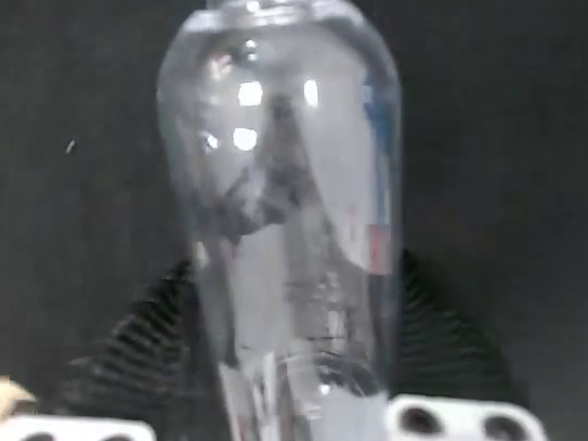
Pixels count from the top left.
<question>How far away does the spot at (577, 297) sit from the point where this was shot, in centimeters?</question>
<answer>Looks like 15.4 centimeters.</answer>
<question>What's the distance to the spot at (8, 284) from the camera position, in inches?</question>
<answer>Its depth is about 5.8 inches.</answer>
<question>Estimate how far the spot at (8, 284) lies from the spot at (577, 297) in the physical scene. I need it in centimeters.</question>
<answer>It comes to 17.3 centimeters.</answer>
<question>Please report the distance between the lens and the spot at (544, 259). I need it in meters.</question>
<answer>0.149 meters, roughly.</answer>
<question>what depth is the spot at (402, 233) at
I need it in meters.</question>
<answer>Roughly 0.143 meters from the viewpoint.</answer>
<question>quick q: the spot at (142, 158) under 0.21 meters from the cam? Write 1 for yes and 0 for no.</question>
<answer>1</answer>
